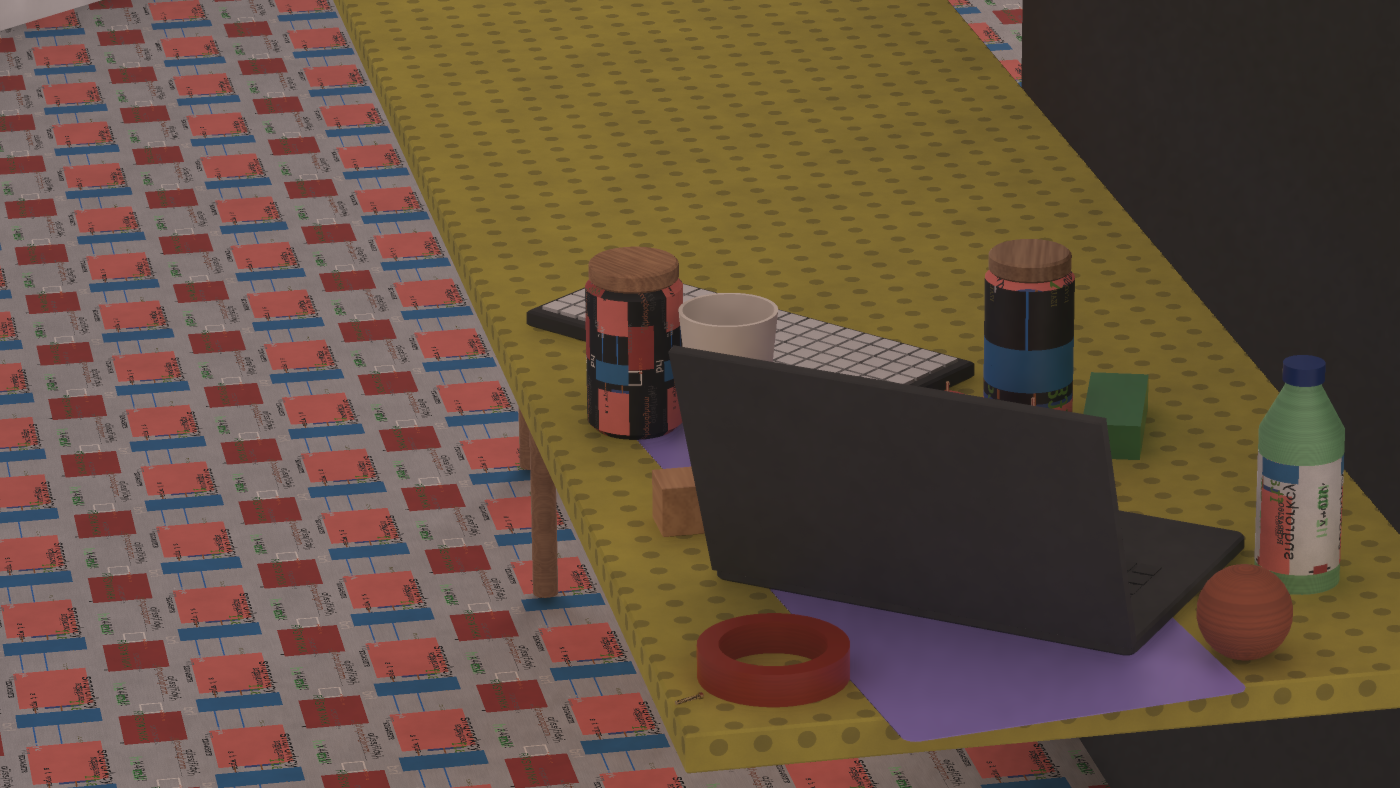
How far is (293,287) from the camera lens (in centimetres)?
665.7

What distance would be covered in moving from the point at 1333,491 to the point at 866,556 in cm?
33.7

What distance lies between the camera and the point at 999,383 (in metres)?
3.95

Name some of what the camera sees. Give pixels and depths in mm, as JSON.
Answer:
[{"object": "bottle", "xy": [1300, 482], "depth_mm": 3662}, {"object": "ball", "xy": [1244, 612], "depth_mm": 3546}]

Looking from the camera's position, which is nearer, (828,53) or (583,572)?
(828,53)

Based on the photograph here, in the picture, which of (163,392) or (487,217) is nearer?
(487,217)

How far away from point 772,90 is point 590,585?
1068 millimetres

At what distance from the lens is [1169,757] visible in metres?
5.00

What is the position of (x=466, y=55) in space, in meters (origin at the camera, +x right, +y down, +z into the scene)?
(-0.222, -0.322, 4.920)

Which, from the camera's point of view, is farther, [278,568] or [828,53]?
[278,568]

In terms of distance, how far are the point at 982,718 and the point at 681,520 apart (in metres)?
0.39

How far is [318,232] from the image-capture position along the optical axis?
6.86 meters

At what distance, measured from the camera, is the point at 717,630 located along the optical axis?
140.99 inches

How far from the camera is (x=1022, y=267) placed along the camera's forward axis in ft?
12.82

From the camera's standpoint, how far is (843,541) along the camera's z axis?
3.65 meters

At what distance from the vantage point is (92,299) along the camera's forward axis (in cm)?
662.1

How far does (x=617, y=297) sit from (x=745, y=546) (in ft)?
1.06

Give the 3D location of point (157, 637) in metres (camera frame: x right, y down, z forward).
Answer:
(-0.589, 0.264, 5.614)
